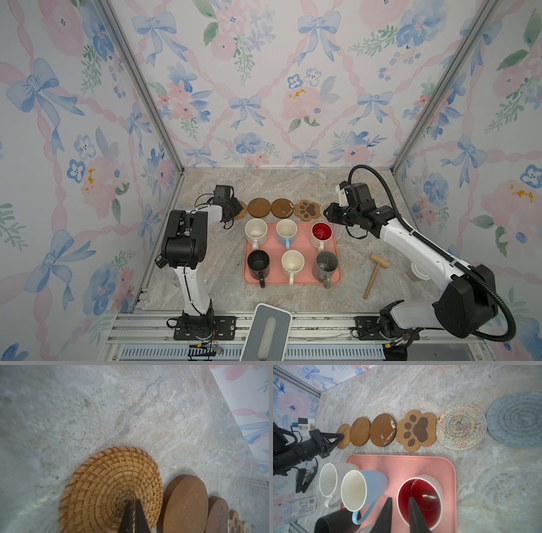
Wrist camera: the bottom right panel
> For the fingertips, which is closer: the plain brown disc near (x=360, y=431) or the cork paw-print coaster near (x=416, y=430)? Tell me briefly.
The cork paw-print coaster sits closer.
